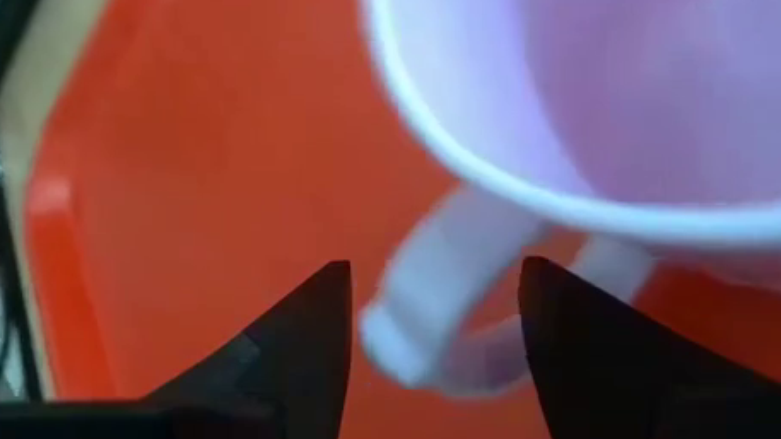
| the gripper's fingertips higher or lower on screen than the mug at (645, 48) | Lower. |
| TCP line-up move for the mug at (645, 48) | Right: 2.2 inches, then up: 1.5 inches. |
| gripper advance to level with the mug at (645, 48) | 1.9 inches. |
